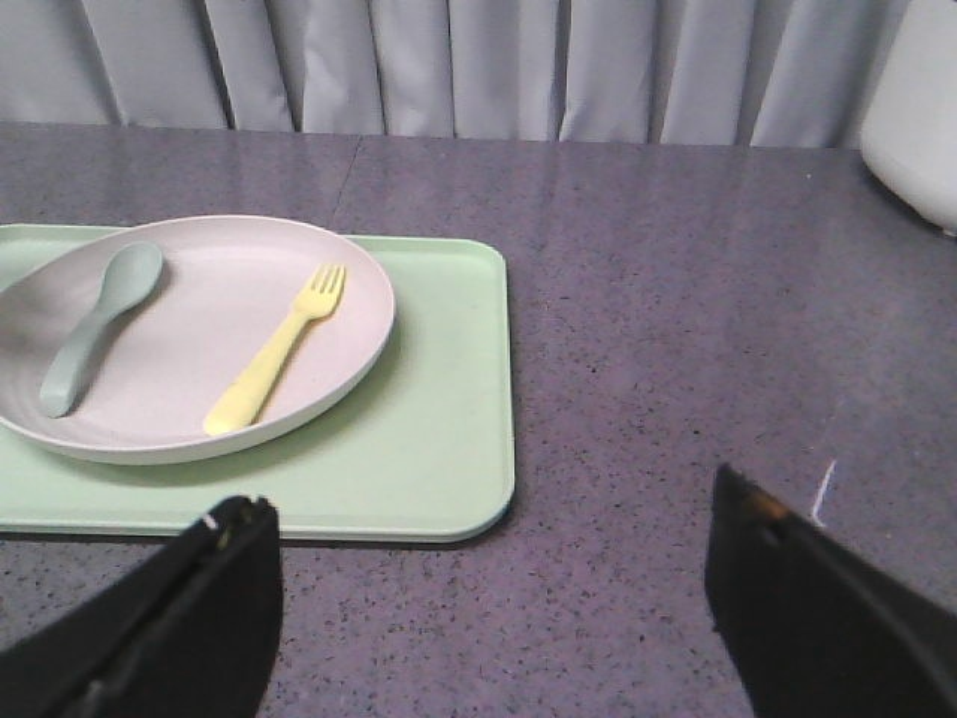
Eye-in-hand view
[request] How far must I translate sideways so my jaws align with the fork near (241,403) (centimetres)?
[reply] Approximately 12.8 centimetres left.
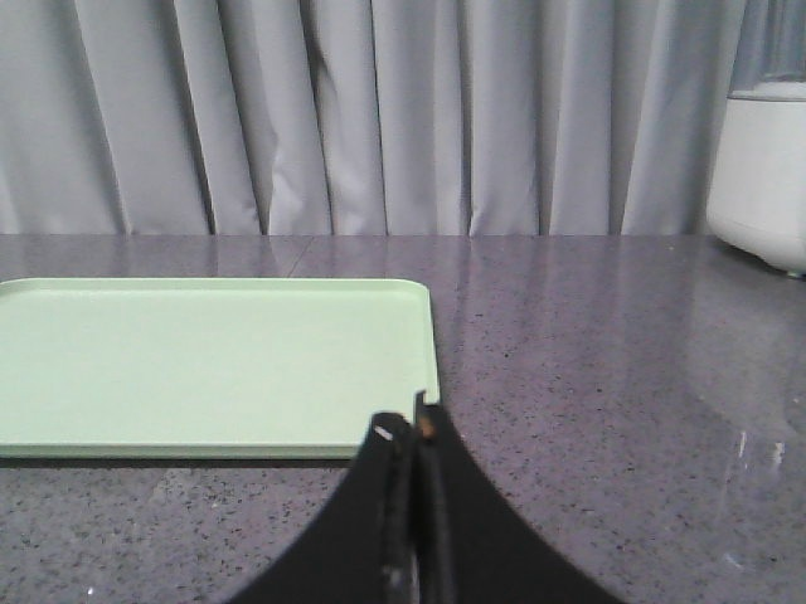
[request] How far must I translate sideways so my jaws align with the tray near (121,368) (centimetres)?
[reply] Approximately 18.4 centimetres left.
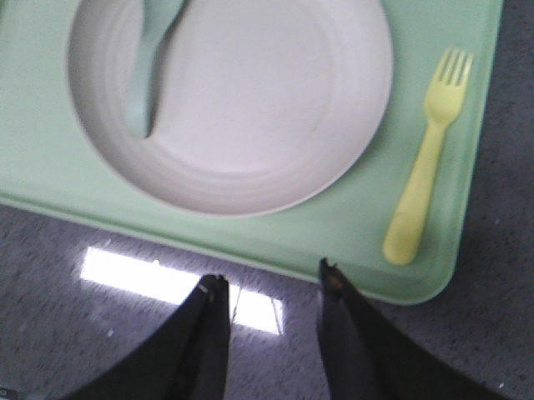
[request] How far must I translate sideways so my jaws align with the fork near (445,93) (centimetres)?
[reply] Approximately 12.6 centimetres right.
